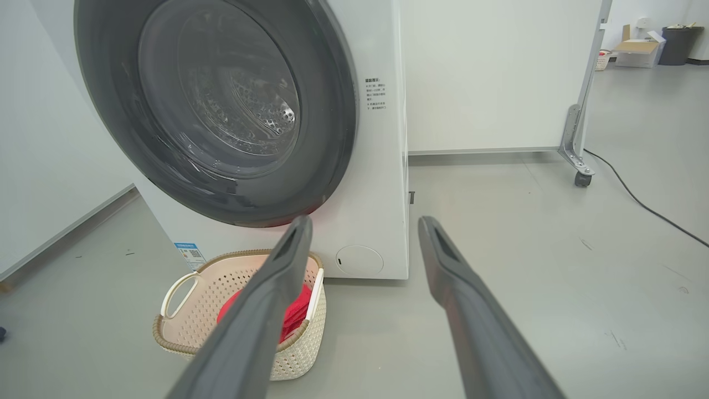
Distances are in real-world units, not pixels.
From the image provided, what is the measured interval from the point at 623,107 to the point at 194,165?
2.043 metres

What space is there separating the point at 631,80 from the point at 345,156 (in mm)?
2611

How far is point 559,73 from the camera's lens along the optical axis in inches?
33.23

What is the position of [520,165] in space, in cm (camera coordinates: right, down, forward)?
(63.6, -12.5, 102.2)

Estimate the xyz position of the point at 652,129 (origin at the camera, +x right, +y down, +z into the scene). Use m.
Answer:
(1.344, -0.313, 1.148)

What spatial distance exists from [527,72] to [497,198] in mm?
417

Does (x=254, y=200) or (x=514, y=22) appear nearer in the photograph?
(x=254, y=200)

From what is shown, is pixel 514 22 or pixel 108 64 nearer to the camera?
pixel 108 64

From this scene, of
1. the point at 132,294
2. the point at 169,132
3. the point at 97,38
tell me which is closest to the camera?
the point at 97,38

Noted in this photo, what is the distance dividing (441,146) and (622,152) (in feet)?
2.297

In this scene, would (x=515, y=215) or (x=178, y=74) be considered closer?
(x=178, y=74)

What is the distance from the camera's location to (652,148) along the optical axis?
100.8 centimetres

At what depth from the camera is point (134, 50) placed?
418mm

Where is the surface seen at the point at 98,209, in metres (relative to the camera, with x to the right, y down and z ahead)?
(-1.017, 0.040, 1.056)

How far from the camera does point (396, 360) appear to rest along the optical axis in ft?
1.607

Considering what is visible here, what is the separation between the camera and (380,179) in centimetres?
47.2

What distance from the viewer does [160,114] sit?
1.588 ft

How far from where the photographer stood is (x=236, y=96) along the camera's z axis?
18.86 inches

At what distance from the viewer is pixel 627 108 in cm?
139.5

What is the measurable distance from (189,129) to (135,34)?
17.0cm

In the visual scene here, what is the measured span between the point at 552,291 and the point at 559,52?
28.52 inches

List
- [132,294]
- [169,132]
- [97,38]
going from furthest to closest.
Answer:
[132,294] > [169,132] > [97,38]

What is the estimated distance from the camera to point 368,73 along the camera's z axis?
37.9 centimetres
